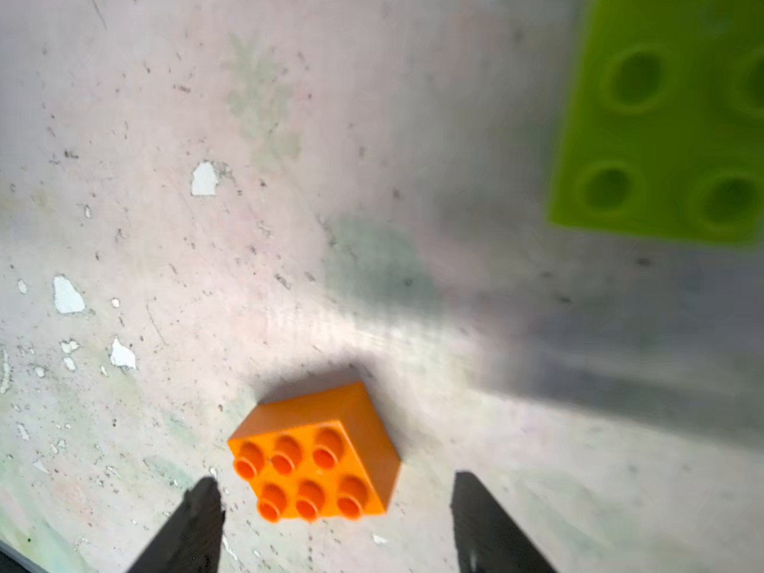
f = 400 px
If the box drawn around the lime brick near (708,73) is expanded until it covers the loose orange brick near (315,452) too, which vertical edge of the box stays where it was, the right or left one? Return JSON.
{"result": "right"}

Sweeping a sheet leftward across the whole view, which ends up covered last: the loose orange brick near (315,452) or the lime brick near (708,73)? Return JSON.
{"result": "the loose orange brick"}

